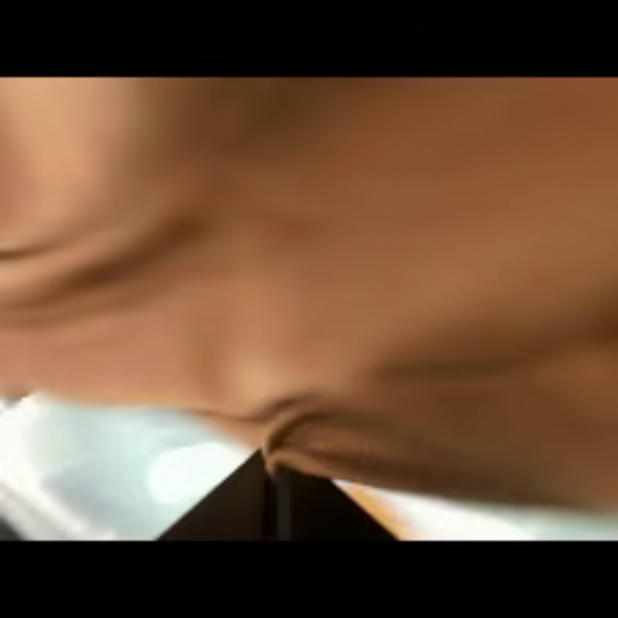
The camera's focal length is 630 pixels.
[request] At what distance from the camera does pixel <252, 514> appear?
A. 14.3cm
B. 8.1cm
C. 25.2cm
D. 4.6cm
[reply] A. 14.3cm
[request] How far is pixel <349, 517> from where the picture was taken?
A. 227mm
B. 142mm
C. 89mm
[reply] B. 142mm
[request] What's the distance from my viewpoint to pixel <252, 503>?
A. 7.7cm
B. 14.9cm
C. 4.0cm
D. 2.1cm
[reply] B. 14.9cm
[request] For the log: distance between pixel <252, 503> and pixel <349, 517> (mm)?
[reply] 23mm.
